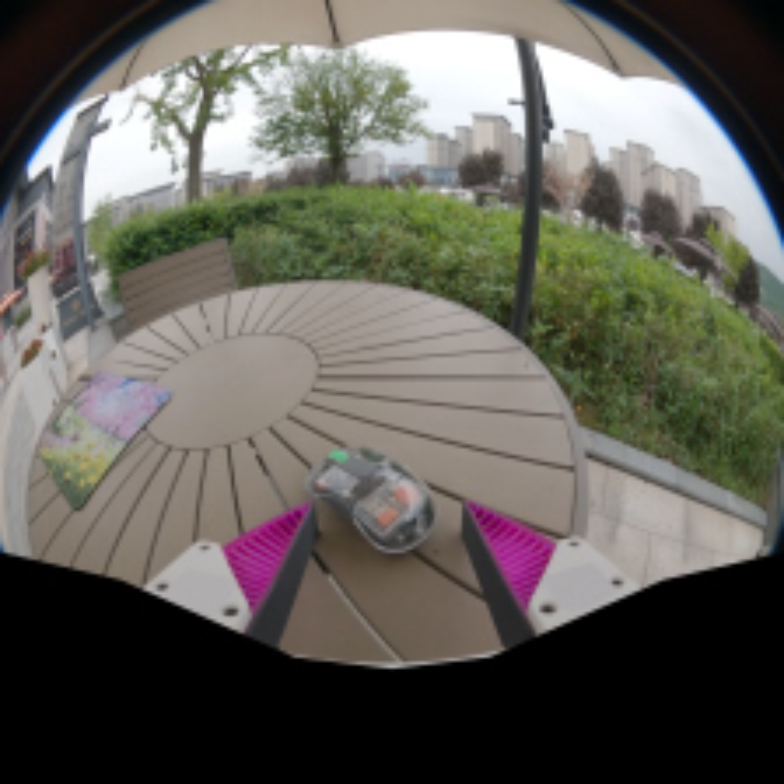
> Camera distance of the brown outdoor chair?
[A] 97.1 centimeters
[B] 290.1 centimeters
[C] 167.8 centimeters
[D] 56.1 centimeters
[A] 97.1 centimeters
